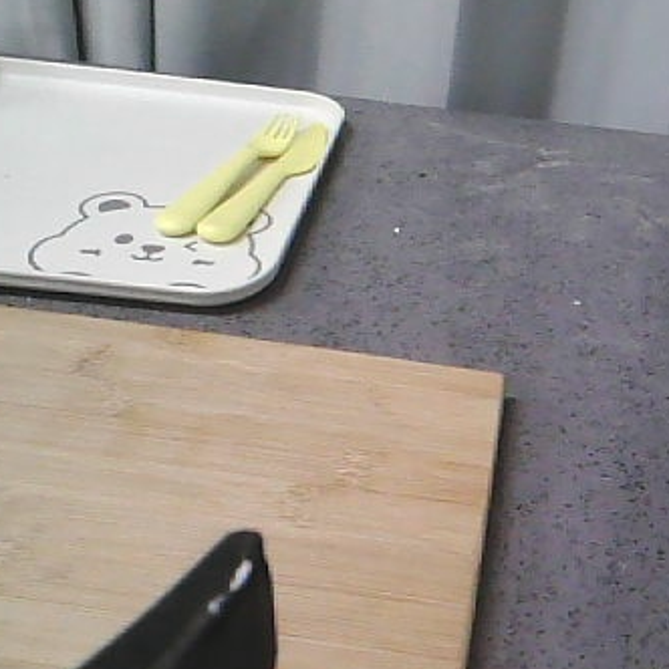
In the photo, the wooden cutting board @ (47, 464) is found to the left of the gripper.
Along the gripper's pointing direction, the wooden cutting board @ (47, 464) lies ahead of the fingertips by 22.8 centimetres.
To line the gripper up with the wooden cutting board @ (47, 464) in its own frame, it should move 16.5 centimetres left and 10.8 centimetres down.
